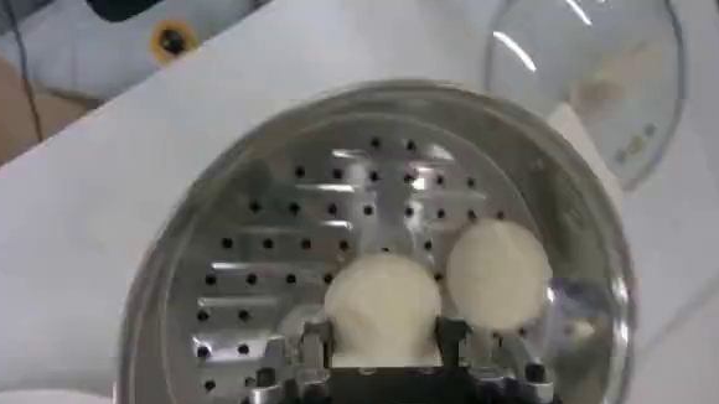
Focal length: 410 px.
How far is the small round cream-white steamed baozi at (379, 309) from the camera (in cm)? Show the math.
Actual size ≈ 5.3 cm
Edges: (325, 309), (440, 309)
Size in pixels = 440 - 325 = 115 px
Distance from the camera = focal length · actual size / size in pixels = 410 · 5.3 / 115 = 18.9 cm
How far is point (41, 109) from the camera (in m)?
0.887
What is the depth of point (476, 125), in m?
0.261
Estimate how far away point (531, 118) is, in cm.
21.5
